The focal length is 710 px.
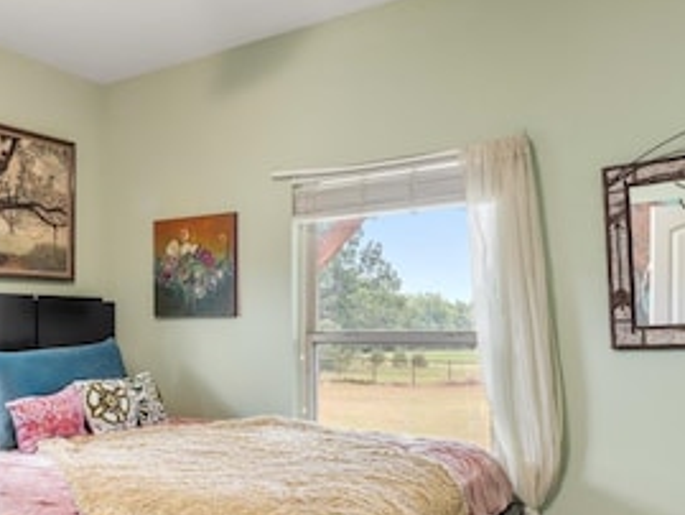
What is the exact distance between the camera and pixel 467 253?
317 centimetres

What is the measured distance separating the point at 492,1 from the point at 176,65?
5.15 ft

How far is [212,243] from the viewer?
3574mm

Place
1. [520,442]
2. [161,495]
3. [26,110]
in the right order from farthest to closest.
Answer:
[26,110] > [520,442] > [161,495]

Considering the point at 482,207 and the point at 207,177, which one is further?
the point at 207,177

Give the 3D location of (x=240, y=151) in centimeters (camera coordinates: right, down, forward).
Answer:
(-53, -51, 357)

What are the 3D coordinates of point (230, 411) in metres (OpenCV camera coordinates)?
(-0.57, 0.77, 3.48)

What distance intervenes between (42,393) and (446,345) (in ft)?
5.61

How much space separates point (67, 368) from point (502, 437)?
1.80 metres

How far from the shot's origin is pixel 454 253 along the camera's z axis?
3206 millimetres

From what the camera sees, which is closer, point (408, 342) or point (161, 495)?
point (161, 495)

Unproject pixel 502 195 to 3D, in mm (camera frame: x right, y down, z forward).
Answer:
(568, -220, 2953)

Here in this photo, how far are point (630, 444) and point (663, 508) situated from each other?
0.76 ft

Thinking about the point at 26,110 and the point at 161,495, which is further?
the point at 26,110

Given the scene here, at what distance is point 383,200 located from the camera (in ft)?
10.7

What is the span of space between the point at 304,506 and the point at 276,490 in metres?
0.15

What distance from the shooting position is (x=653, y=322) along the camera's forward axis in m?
2.76

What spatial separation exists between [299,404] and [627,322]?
4.50 ft

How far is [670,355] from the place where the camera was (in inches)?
108

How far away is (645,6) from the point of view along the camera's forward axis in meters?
2.90

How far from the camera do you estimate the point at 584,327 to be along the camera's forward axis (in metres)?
2.87

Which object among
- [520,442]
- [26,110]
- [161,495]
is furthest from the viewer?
[26,110]

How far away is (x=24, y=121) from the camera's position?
342 centimetres
